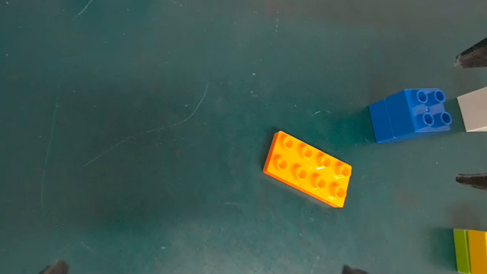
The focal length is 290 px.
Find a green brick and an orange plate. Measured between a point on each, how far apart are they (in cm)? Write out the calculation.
Green brick: pixel (461, 237), depth ≈ 22.2 cm
Orange plate: pixel (298, 163), depth ≈ 21.2 cm
Offset across the image ≈ 14.3 cm
Depth offset = 22.2 - 21.2 = 1.0 cm
Total distance = √(offset across the image² + depth offset²) = √(14.3² + 1.0²) = 14.3 cm
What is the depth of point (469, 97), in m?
0.257
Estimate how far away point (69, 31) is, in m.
0.212
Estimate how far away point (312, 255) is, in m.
0.205
